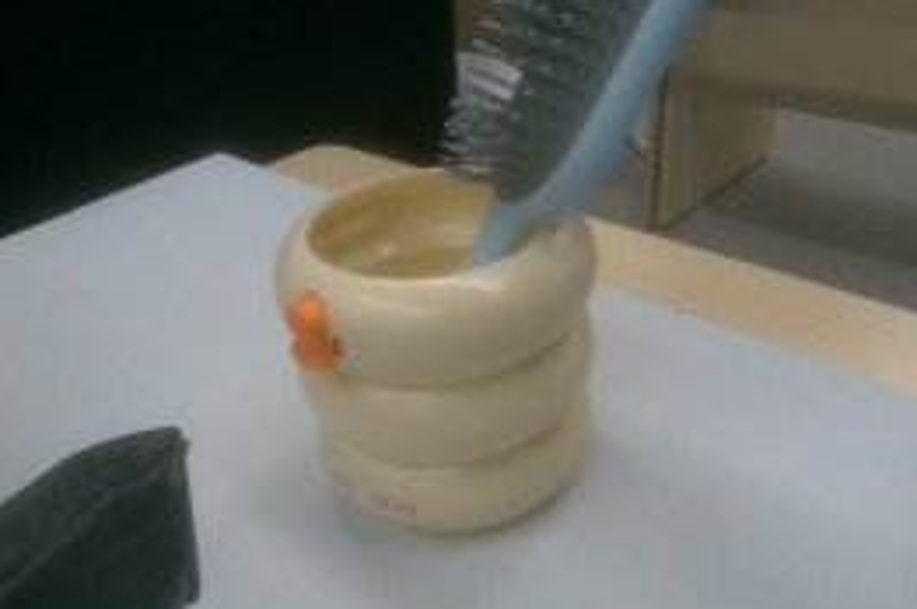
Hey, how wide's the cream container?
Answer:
9.4 cm
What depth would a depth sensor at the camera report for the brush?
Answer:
20.2 cm
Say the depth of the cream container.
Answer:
21.7 cm
